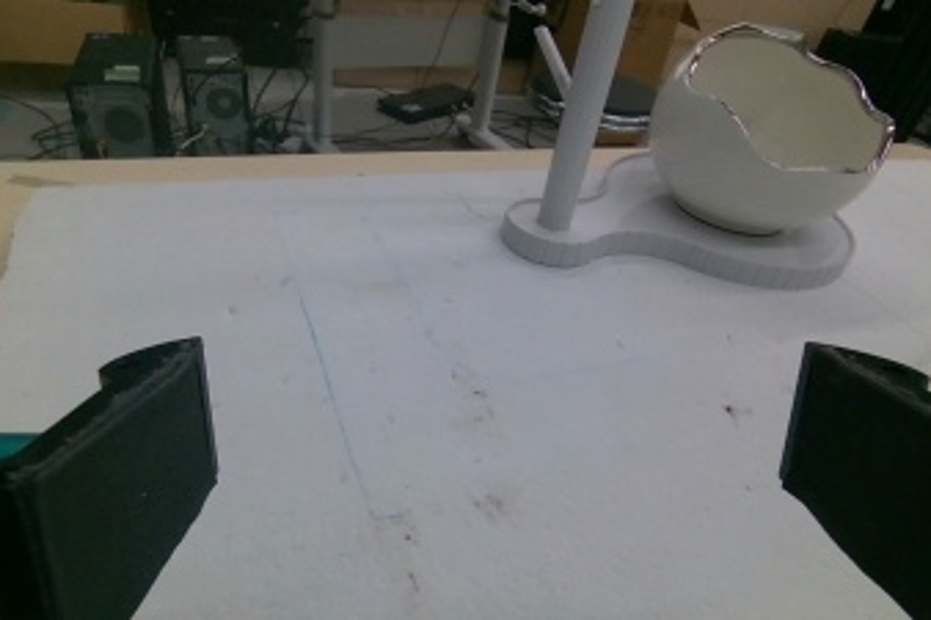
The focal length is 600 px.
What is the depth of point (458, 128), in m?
2.23
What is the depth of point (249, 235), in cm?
33.1
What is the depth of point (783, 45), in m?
0.38
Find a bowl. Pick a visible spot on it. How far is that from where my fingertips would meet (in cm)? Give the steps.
Where the fingertips would meet: at (489, 370), depth ~ 11.4 cm
Bowl: at (772, 95), depth ~ 39.8 cm
Forward = object depth - fingertip depth = 39.8 - 11.4 = 28.4 cm
Right of the fingertips ~ 21.4 cm
Down from the fingertips ~ -16.5 cm
Distance = sqrt(forward**2 + right**2 + down**2) = sqrt(28.4**2 + 21.4**2 + (-16.5)**2) = 39.2 cm
